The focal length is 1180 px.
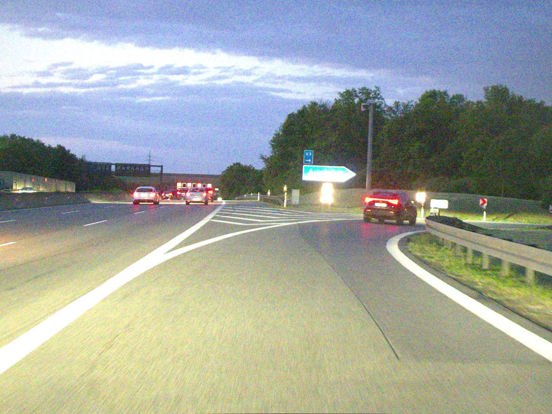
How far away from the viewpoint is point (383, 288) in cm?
1708

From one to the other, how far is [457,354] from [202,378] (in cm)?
264

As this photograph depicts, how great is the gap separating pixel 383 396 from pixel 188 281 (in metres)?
9.45

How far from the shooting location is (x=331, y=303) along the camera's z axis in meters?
14.8

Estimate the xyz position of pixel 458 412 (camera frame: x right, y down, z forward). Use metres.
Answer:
(1.22, 1.36, 7.89)

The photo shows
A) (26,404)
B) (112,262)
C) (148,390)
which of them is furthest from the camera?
(112,262)

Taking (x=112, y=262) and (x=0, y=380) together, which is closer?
(x=0, y=380)

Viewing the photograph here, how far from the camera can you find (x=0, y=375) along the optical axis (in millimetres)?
9089

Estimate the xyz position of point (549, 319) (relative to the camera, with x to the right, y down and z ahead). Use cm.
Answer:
(320, 131, 1381)

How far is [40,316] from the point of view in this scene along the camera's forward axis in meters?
13.2

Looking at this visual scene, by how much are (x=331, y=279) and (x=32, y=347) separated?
8.51m

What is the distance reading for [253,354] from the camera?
408 inches

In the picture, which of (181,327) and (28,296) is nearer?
(181,327)

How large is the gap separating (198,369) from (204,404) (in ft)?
5.03

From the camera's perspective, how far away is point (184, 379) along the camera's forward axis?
9.04 metres

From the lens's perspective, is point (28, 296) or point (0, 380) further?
point (28, 296)

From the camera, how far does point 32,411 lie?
767 centimetres

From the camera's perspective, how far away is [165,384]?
8.79 m

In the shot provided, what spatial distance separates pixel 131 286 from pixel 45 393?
8290mm

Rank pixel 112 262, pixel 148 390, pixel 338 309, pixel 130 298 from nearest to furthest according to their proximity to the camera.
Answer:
pixel 148 390 → pixel 338 309 → pixel 130 298 → pixel 112 262

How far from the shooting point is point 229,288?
16.5m

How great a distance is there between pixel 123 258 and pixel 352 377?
14.1m

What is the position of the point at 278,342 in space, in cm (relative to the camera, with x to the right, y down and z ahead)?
(2, 127, 1114)
